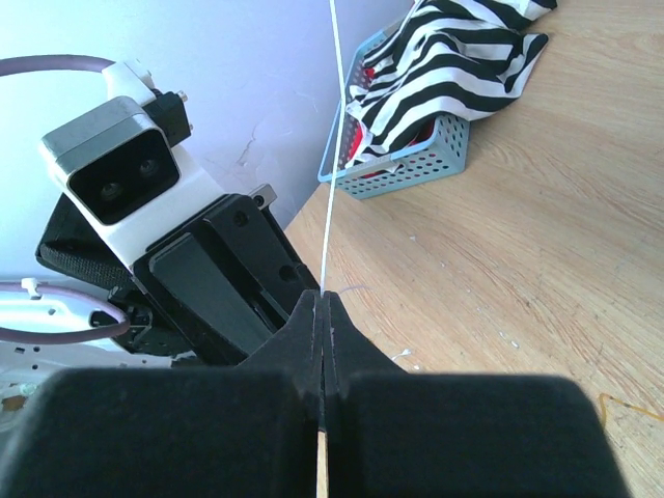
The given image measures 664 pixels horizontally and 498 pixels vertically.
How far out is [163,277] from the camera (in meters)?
0.171

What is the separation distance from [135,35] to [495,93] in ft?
1.727

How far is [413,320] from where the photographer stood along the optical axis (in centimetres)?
48.3

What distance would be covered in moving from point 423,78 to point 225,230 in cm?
40.2

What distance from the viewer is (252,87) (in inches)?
28.08

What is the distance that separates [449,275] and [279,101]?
0.468 m

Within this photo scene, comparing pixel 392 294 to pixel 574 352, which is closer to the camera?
pixel 574 352

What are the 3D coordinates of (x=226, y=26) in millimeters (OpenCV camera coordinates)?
(-173, -362, 650)

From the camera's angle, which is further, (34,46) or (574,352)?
(34,46)

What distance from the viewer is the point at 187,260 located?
0.575ft

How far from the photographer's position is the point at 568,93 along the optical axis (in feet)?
1.513

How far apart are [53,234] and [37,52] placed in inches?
20.15

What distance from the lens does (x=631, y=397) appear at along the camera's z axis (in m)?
0.303

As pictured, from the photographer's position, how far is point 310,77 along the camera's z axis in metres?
0.743

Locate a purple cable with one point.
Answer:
(47,64)

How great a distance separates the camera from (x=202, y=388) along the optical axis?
0.033 metres

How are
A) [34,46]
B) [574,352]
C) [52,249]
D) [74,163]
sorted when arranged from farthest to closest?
[34,46], [574,352], [52,249], [74,163]

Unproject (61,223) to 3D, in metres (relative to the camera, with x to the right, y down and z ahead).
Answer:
(-0.150, -0.015, 0.223)
